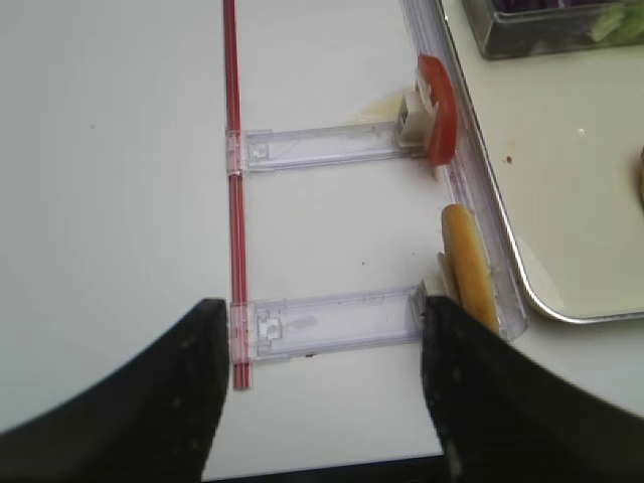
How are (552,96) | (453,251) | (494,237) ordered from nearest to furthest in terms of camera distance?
1. (453,251)
2. (494,237)
3. (552,96)

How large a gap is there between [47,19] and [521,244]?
0.452 m

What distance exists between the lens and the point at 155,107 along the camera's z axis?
408 mm

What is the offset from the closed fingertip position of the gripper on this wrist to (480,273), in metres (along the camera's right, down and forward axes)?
(0.075, -0.001, 0.119)

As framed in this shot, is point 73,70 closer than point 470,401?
No

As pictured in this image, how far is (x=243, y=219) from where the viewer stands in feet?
1.186

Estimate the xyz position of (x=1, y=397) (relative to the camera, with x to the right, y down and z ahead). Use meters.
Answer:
(-0.201, 0.112, 0.309)

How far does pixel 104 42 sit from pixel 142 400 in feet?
1.452

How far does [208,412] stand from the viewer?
0.103 m

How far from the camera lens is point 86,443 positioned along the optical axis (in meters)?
0.061

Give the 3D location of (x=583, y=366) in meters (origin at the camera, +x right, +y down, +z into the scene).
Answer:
(0.163, 0.093, 0.311)

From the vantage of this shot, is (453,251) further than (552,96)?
No

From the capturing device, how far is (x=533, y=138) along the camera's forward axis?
388mm

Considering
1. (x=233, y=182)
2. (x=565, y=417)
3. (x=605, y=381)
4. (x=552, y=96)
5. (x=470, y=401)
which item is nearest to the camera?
(x=565, y=417)

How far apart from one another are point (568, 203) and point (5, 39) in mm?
492

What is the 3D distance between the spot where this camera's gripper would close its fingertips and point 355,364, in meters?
0.205

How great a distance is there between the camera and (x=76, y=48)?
1.436 feet

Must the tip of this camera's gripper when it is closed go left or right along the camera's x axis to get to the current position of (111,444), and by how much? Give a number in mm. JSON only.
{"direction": "left", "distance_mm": 27}

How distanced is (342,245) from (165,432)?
277mm

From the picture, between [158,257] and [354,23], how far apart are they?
268mm

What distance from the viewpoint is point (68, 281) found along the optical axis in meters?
0.342

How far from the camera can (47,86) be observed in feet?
1.376

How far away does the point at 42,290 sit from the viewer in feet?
1.115

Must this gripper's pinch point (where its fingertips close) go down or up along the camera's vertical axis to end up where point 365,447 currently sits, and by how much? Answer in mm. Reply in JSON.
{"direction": "down", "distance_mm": 108}

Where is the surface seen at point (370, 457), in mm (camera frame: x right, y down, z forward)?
(28, 141, 292)

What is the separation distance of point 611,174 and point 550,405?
35.7 cm

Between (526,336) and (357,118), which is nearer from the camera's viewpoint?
(526,336)
